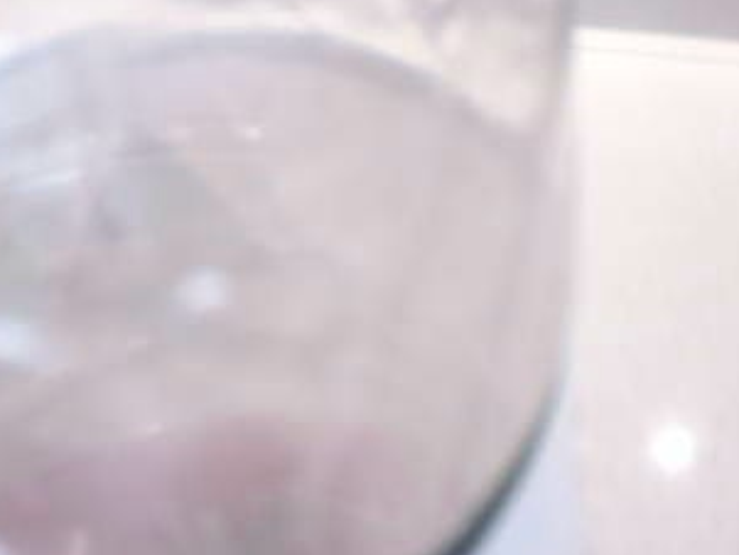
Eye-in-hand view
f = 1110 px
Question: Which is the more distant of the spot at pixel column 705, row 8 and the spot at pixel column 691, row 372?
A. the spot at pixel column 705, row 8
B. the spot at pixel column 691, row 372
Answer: A

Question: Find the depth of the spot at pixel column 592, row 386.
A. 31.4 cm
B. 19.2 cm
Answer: A

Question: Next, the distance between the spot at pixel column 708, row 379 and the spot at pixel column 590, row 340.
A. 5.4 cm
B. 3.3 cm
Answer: B

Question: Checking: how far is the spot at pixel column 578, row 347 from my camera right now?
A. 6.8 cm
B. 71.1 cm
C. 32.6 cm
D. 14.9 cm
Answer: C

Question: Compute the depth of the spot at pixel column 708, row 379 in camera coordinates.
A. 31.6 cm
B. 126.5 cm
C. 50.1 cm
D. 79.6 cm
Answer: A

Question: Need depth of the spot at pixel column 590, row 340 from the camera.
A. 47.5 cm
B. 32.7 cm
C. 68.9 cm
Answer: B

